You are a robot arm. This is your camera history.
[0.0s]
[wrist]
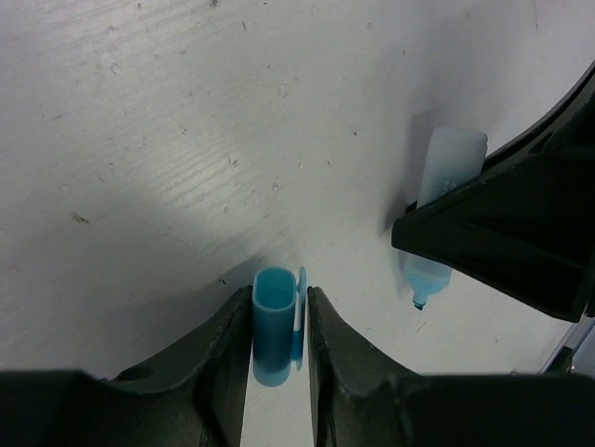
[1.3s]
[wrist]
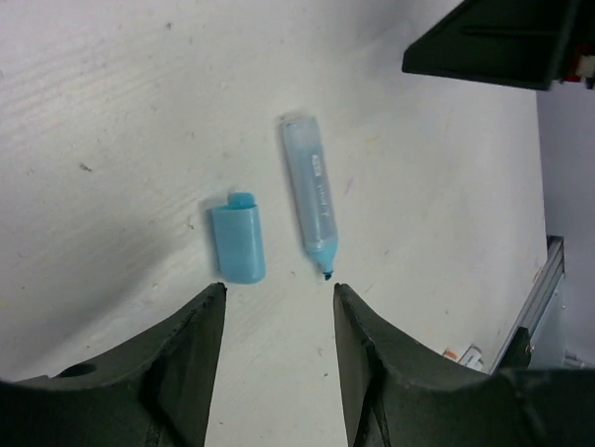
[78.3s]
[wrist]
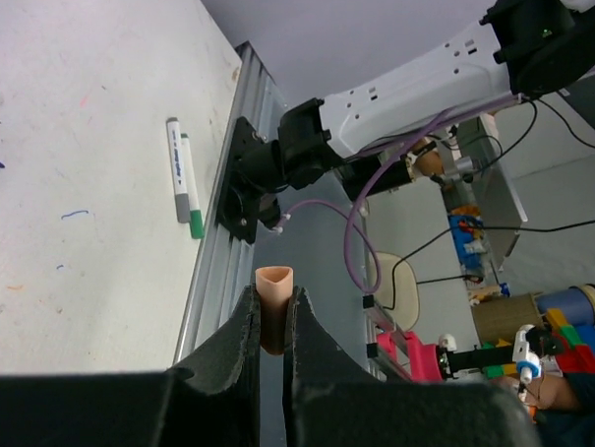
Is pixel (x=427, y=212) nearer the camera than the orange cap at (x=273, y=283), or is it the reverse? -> The orange cap at (x=273, y=283).
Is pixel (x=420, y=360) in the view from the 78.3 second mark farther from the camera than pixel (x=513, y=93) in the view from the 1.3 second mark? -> Yes.
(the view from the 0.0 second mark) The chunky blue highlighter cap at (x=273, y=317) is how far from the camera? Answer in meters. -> 0.123 m.
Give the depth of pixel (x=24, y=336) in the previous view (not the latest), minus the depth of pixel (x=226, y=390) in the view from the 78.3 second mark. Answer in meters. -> 0.084 m.
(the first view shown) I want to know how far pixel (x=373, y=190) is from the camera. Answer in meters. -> 0.178 m.
